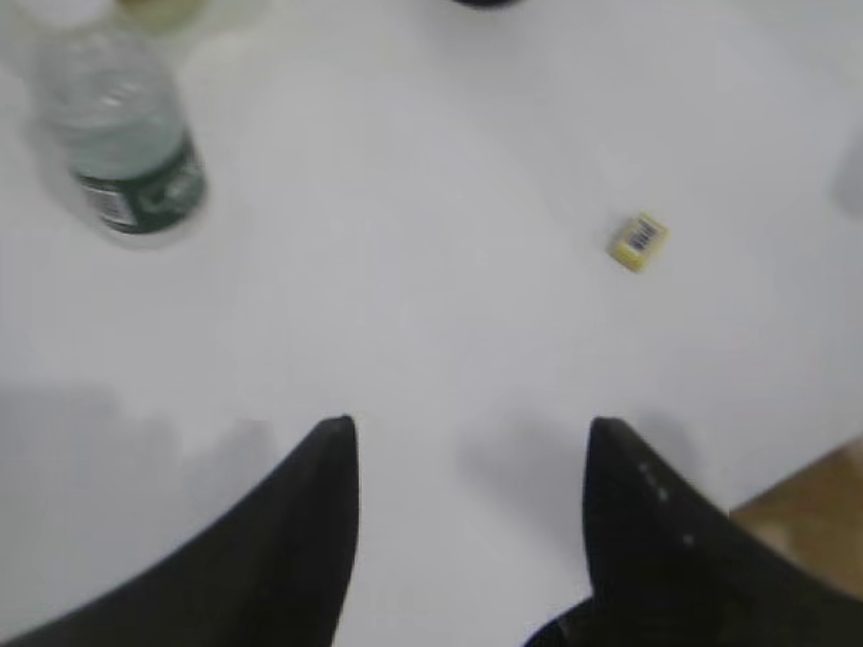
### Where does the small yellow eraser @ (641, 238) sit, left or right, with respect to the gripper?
right

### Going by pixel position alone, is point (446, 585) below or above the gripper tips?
below

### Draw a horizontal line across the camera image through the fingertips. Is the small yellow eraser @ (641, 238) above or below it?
above

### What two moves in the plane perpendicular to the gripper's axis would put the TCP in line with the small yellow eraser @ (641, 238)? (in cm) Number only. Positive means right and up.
(10.6, -5.1)

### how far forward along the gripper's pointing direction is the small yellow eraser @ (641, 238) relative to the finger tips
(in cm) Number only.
30.0

